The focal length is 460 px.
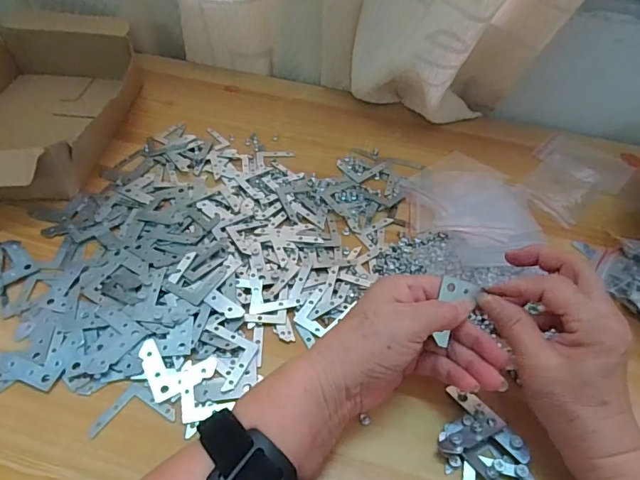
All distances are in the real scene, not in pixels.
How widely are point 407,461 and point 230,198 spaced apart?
28.4 centimetres

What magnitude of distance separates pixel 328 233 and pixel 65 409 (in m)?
0.25

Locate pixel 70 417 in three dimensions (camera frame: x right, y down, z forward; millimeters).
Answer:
(-167, 119, 307)

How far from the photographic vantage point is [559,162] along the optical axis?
542 mm

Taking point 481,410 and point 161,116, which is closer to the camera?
point 481,410

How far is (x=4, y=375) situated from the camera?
322mm

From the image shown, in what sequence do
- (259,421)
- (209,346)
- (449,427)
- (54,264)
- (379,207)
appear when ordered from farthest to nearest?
1. (379,207)
2. (54,264)
3. (209,346)
4. (449,427)
5. (259,421)

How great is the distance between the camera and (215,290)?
36.8 centimetres

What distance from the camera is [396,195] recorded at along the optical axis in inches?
18.76

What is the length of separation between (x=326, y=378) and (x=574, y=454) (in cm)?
14.5

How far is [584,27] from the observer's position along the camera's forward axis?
532mm

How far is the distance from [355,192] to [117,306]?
25.2 cm

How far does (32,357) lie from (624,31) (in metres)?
0.67

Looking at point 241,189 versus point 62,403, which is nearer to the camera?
point 62,403

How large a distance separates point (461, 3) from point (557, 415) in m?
0.37

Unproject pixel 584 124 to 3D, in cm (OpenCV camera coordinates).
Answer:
(35.0, -15.3, 60.3)

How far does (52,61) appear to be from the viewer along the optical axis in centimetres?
64.7

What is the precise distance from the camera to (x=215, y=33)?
0.63m

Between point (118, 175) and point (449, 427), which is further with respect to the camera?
point (118, 175)

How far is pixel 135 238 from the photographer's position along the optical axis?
41.4cm

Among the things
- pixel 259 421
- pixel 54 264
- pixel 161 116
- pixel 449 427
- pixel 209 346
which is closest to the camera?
pixel 259 421

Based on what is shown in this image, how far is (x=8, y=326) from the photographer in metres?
0.35

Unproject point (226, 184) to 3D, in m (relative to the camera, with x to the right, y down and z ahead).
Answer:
(-0.098, -0.059, 0.478)
